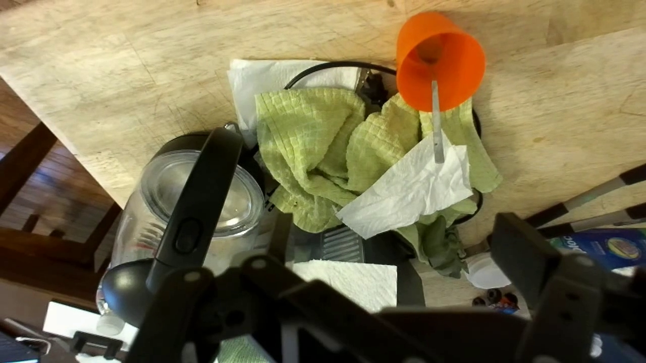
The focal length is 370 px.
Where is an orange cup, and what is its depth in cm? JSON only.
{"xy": [429, 31], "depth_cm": 31.8}
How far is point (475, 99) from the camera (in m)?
0.440
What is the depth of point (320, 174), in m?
0.442
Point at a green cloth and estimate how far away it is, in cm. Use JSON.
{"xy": [328, 152], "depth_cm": 43.6}
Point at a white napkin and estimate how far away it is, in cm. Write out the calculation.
Pixel: (420, 187)
Endpoints: (364, 238), (466, 150)
Size in the image = √((466 − 364)² + (238 − 150)²) = 135 px
Actual size ≈ 15.7 cm
Depth = focal length × actual size ÷ size in the image = 370 × 15.7 ÷ 135 = 43.0 cm
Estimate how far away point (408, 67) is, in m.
0.353
